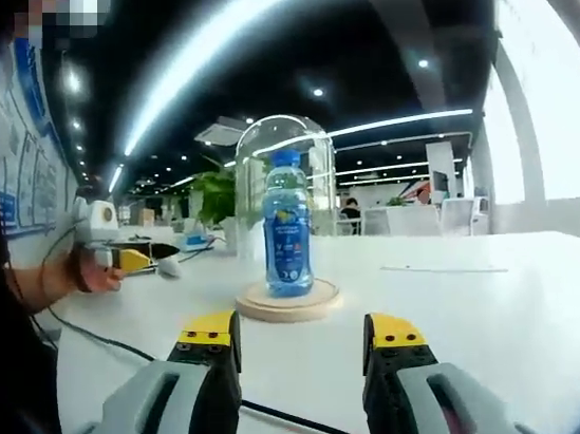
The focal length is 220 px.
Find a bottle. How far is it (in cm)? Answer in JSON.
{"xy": [286, 210], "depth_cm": 29.2}
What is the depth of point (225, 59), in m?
2.258
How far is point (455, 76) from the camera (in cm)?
228.0
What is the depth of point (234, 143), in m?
4.322
